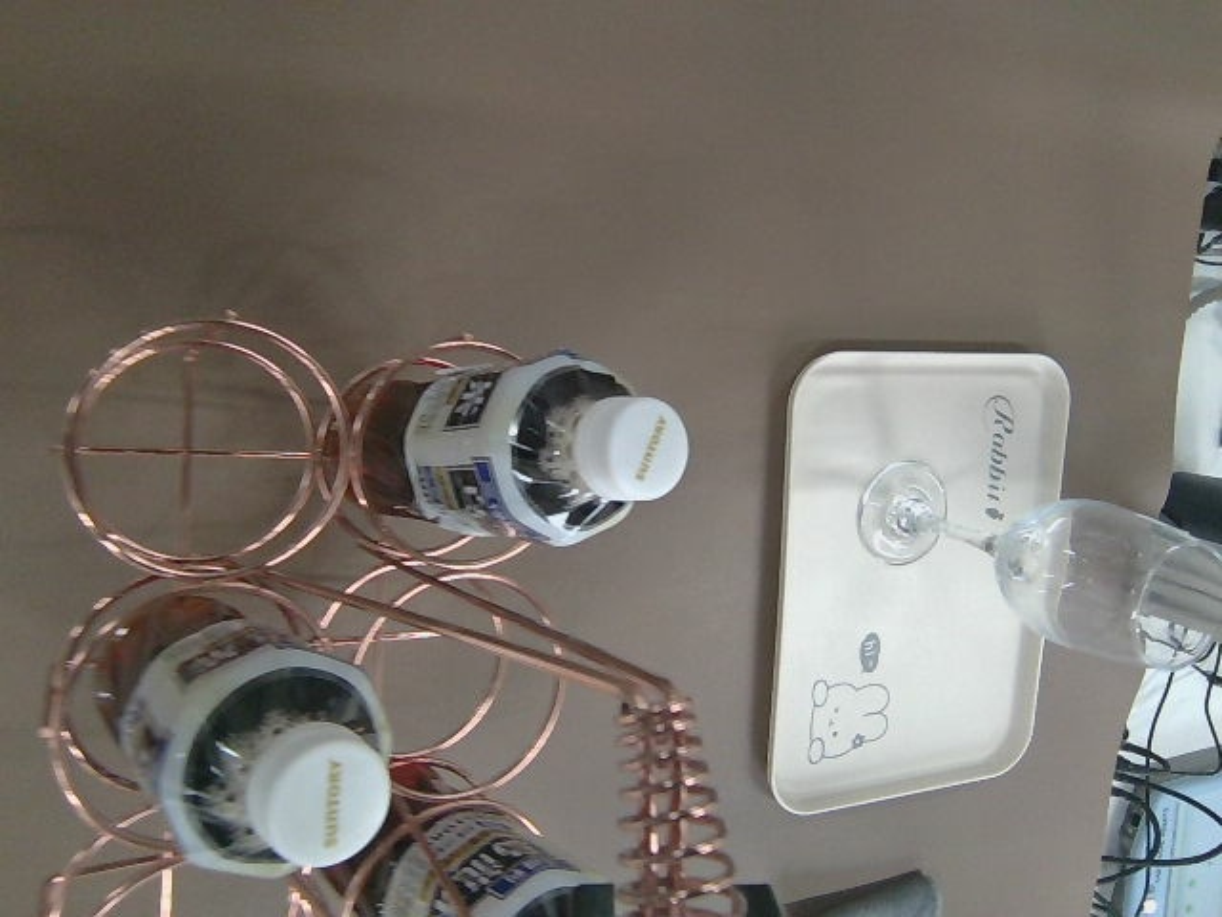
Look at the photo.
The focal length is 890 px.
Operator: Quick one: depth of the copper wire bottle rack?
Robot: 47.1 cm
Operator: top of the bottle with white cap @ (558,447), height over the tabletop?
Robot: 21.6 cm
